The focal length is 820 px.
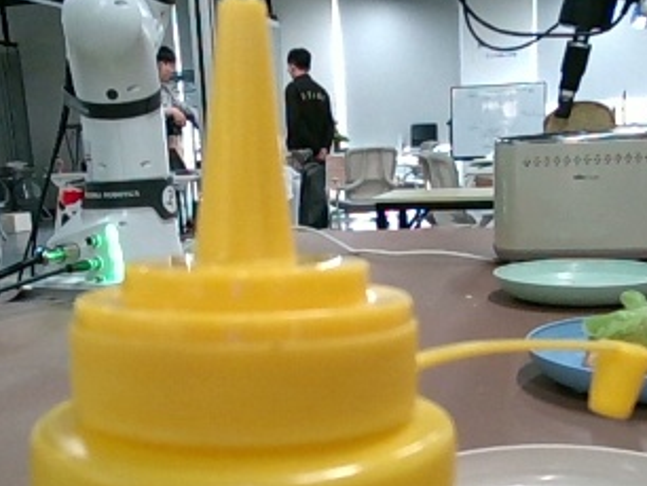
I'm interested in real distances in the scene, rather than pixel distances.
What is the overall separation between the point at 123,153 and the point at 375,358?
3.544 feet

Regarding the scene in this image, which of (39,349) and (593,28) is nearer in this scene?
(39,349)

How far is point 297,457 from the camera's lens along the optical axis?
0.268ft

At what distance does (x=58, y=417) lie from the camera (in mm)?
91

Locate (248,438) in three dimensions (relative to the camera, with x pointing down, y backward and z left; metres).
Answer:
(0.020, -0.081, 0.008)

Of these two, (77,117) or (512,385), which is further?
(77,117)

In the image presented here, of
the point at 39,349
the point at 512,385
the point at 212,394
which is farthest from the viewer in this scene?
the point at 39,349

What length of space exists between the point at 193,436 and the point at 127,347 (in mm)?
11

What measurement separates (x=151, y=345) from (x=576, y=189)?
44.90 inches

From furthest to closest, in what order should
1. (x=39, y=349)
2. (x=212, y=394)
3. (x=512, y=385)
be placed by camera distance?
(x=39, y=349)
(x=512, y=385)
(x=212, y=394)

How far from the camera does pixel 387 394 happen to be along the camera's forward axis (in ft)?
0.288

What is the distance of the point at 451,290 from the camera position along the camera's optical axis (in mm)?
1000

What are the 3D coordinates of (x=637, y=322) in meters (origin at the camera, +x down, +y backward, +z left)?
(0.059, -0.602, -0.233)

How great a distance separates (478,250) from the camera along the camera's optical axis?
133.9 cm

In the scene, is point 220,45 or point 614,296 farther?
point 614,296

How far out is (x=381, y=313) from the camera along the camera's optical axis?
0.292 ft

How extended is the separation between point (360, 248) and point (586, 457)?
39.50 inches

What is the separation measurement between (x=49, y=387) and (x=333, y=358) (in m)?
0.629

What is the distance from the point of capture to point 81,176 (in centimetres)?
116.1

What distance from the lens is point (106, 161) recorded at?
1124 mm

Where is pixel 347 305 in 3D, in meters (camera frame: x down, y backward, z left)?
(0.007, -0.088, -0.003)

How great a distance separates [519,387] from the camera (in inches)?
24.00

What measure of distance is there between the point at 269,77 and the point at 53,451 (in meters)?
0.048
